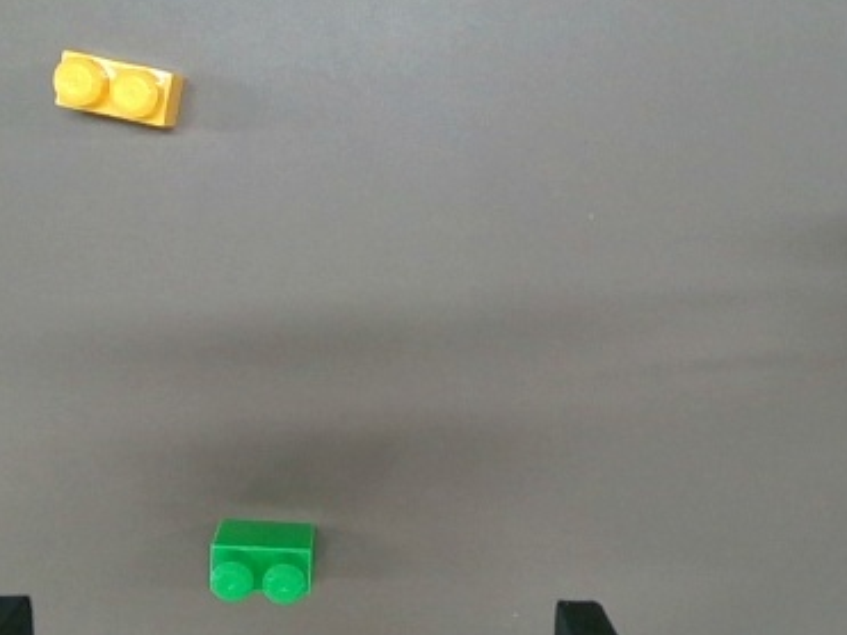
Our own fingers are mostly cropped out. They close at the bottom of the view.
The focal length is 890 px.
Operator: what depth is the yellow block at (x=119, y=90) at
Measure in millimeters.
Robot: around 486 mm
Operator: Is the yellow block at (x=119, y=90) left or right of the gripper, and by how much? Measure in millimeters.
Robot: left 119 mm
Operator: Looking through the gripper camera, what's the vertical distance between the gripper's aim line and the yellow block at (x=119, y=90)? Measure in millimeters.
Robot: up 141 mm
